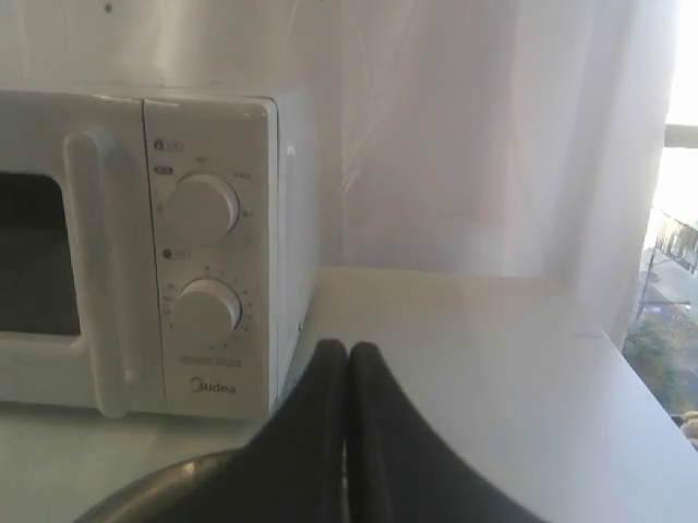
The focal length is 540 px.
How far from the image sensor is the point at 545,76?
70.5cm

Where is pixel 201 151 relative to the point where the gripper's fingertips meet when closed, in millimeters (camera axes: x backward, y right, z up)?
(-222, -92, 87)

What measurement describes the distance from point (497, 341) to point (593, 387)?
10.6cm

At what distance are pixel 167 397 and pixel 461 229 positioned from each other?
1.620 feet

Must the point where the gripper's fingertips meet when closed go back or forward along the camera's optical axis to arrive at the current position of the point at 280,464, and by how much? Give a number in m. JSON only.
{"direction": "back", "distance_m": 0.050}

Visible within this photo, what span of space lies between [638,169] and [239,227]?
1.999 ft

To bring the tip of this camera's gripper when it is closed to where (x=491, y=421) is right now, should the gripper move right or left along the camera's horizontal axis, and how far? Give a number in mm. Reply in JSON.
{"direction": "right", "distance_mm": 120}

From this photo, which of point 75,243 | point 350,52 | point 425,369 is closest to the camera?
point 75,243

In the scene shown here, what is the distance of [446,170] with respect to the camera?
75.4 centimetres

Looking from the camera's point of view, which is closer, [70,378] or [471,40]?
[70,378]

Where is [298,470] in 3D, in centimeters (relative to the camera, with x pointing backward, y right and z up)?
(-6.9, -0.6, -3.0)

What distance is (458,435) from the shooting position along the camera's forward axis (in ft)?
1.423

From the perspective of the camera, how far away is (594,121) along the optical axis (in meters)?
0.722

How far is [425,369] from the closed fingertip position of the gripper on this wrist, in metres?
0.422

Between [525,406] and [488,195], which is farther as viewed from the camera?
[488,195]

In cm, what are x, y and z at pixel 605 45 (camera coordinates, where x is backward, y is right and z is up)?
(-68.9, 32.8, 24.5)

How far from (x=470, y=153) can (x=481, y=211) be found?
87 mm

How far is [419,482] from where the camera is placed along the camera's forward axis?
6.8 centimetres

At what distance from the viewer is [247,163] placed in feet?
1.133

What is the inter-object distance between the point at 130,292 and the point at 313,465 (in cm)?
34.5

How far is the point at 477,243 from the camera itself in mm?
785

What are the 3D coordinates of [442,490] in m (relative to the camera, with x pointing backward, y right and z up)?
(-0.066, 0.011, -0.031)

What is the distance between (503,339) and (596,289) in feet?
0.938

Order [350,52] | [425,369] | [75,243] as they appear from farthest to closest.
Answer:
[350,52] → [425,369] → [75,243]

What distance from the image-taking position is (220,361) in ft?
1.317

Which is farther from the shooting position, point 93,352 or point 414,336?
point 414,336

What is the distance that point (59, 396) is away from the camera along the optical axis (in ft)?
1.387
